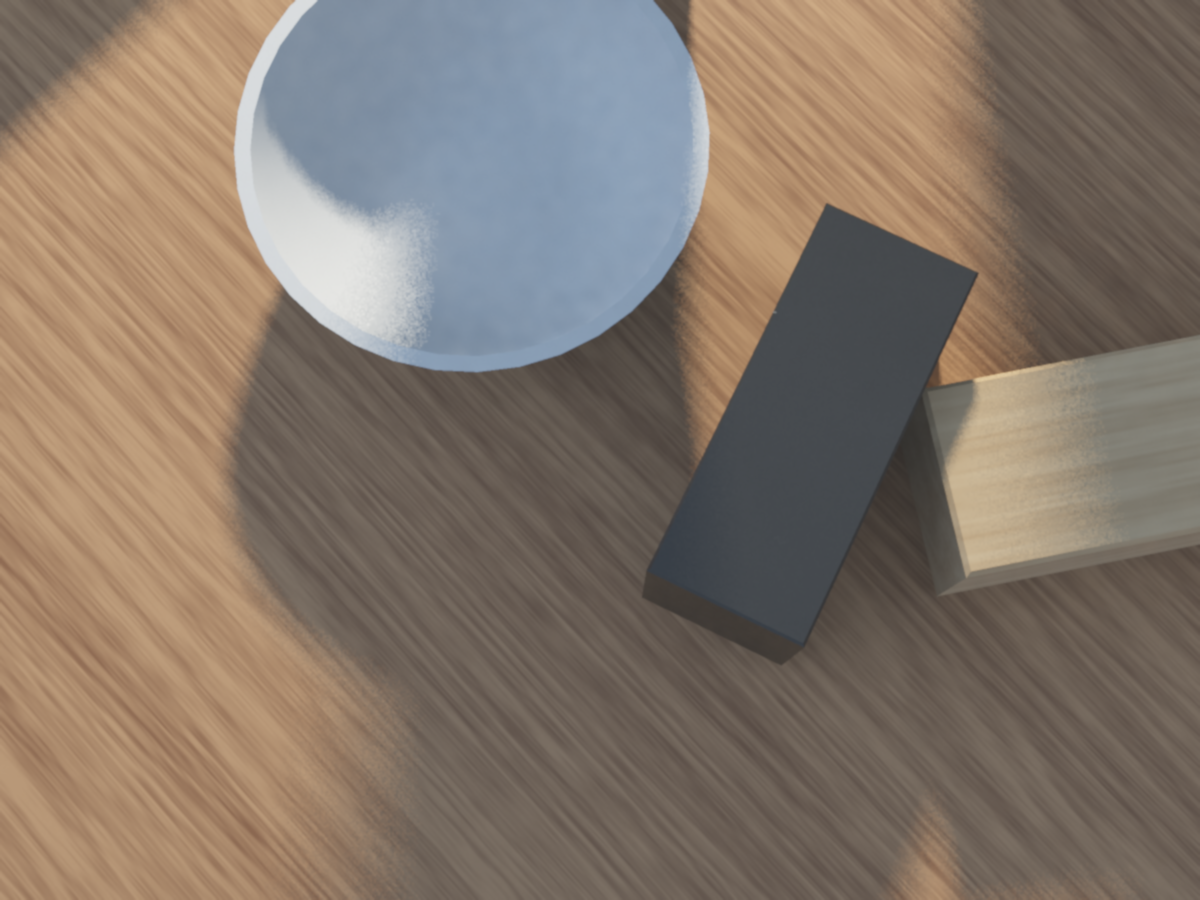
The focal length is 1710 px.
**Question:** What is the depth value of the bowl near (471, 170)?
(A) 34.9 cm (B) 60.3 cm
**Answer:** A

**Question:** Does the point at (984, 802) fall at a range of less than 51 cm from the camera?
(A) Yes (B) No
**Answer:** A

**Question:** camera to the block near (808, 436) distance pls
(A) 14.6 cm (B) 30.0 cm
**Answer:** B

